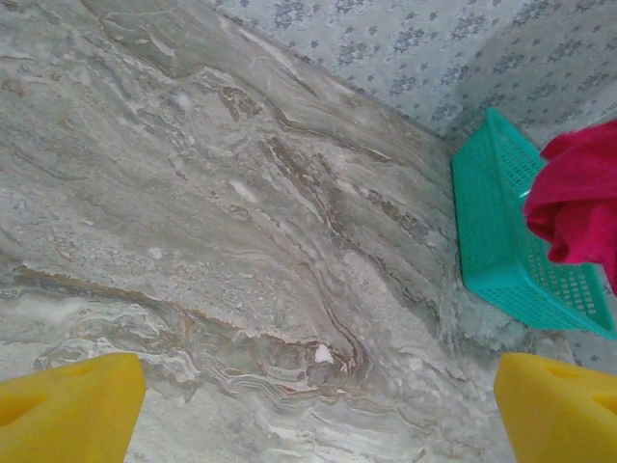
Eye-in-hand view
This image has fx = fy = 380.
Depth comparison of point (x=63, y=60) and point (x=199, y=68): the farther is point (x=199, y=68).
Between point (x=63, y=60) and point (x=197, y=272), the distance is two hundred eighteen millimetres.
Between point (x=197, y=272) and point (x=294, y=204), the greater distance from the camera belongs to point (x=294, y=204).
Point (x=461, y=152) has a depth from the camera of six hundred seventy-nine millimetres.
Point (x=251, y=77) lies at a distance from point (x=294, y=204) of about one hundred seventy-six millimetres.
The z-distance from the camera to point (x=483, y=261) is five hundred twenty-nine millimetres.
Relative to the camera, point (x=251, y=77) sits at a depth of four hundred sixty-five millimetres.
